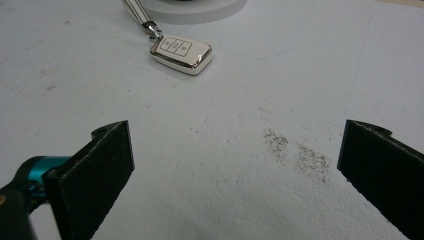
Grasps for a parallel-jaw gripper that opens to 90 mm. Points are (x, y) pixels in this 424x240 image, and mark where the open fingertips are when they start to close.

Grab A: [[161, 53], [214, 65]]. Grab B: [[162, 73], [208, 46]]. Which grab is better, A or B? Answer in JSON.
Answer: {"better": "B", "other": "finger_hits_object"}

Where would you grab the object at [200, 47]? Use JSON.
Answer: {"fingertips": [[168, 81], [203, 41]]}

